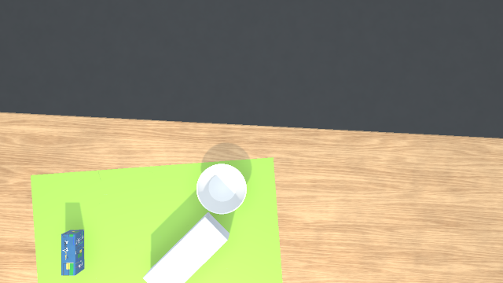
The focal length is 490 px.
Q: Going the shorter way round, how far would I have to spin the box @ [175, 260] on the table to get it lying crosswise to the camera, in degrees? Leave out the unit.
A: 45
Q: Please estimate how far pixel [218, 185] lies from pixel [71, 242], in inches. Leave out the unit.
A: 13.1
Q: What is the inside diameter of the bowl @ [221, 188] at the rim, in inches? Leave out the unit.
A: 4.1
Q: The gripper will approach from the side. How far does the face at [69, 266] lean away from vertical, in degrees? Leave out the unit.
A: 90
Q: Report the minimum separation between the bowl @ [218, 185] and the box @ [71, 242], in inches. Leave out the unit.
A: 10.5
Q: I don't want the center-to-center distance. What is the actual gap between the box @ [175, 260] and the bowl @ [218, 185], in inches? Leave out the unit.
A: 0.3
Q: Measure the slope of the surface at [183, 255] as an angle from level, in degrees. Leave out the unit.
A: 0
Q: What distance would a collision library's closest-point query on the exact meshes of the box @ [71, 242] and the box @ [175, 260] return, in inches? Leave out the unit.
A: 5.7
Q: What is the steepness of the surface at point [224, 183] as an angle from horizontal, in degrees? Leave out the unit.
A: 0
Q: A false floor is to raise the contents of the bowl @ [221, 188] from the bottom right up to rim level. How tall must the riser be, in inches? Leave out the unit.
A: 1.3
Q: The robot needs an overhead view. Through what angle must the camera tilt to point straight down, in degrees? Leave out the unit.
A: 1
